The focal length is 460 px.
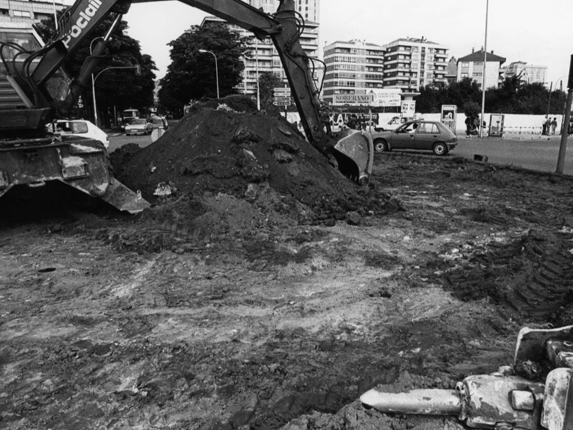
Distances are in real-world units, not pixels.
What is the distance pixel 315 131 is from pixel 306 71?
1.35 m

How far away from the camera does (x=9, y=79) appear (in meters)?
7.38

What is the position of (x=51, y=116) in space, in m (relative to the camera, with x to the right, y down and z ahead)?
(-3.91, -1.64, 7.78)

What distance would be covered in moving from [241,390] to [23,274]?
386 cm

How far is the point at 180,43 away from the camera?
5209cm

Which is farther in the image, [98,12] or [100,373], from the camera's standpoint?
[98,12]

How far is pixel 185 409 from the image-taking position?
10.5 ft

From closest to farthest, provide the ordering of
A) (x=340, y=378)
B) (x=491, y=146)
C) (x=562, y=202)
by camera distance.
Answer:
(x=340, y=378)
(x=562, y=202)
(x=491, y=146)

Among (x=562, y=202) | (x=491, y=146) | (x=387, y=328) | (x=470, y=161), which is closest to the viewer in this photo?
(x=387, y=328)

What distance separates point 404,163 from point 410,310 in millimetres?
13354

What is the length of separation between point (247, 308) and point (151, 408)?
5.49 ft

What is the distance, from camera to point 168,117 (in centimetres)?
5874

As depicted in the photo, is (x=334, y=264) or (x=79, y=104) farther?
(x=79, y=104)

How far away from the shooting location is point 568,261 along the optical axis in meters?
5.78

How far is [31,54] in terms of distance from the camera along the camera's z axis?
7792 mm

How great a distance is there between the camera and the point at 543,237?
6637mm

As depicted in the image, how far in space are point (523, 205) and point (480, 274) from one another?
492cm

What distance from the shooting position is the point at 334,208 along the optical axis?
8.34 metres

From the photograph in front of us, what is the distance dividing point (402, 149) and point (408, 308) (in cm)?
1661

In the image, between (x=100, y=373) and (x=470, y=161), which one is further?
(x=470, y=161)

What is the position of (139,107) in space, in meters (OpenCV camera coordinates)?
(-18.30, -13.35, 57.57)

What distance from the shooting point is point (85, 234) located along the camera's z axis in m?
7.43

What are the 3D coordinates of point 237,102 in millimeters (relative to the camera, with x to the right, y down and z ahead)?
(-1172, -2731, 11096)
